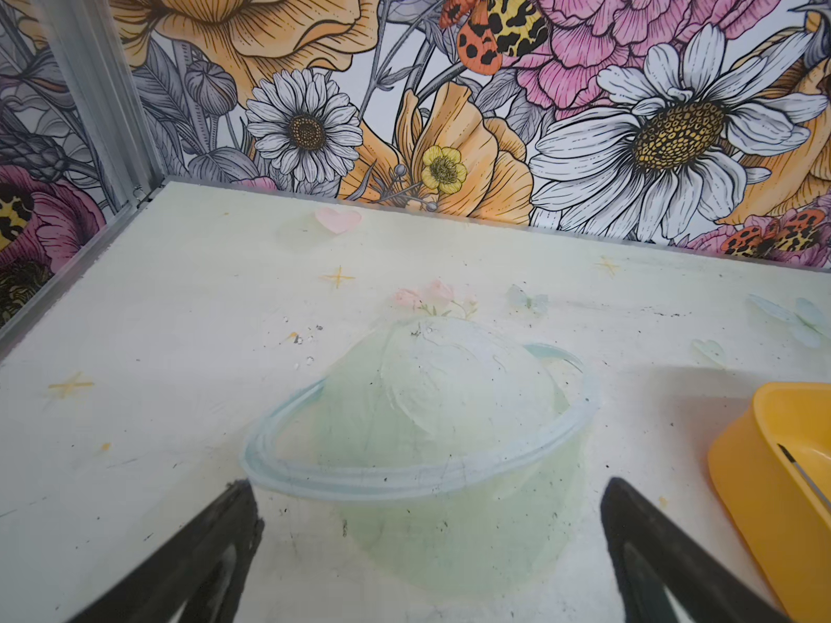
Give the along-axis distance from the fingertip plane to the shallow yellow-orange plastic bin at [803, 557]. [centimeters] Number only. 4.9
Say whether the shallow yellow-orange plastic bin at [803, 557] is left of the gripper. No.
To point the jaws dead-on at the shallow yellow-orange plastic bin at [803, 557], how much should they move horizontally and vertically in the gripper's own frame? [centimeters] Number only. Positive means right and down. (20.0, 11.2)
